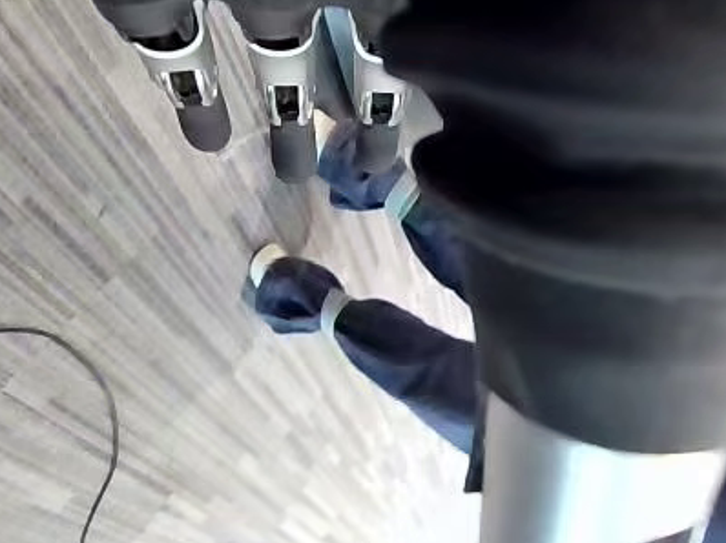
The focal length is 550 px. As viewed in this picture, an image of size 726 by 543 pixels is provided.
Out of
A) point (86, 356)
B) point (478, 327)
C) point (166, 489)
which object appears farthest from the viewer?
point (166, 489)

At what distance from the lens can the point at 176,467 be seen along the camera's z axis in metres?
1.03

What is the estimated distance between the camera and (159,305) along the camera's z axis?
86.1 cm

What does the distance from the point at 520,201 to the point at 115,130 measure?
0.73 metres

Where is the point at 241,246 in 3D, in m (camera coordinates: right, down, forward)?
(-0.211, -0.043, 0.957)

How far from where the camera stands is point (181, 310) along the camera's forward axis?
0.90 metres

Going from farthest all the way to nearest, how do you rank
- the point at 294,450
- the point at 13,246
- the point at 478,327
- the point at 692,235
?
1. the point at 294,450
2. the point at 13,246
3. the point at 478,327
4. the point at 692,235

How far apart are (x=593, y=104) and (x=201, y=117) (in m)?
0.13

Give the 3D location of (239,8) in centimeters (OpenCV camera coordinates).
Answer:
(-2.2, -4.7, 9.6)

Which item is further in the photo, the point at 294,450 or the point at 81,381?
the point at 294,450

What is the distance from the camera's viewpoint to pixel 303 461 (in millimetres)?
1407

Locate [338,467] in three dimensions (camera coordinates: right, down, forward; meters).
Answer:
(-0.070, 0.549, 1.585)

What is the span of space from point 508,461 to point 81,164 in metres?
0.70

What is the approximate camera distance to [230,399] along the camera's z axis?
1.08 meters

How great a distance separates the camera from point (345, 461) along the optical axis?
5.269ft

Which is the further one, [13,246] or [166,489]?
[166,489]

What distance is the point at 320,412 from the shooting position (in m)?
1.39

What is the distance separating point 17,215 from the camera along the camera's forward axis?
0.64 meters

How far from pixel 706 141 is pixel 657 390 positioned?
0.117ft

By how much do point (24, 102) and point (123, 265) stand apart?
25.7 cm

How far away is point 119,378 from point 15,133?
403mm

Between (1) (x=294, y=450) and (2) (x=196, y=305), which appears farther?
(1) (x=294, y=450)

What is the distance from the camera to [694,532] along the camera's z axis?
118 mm
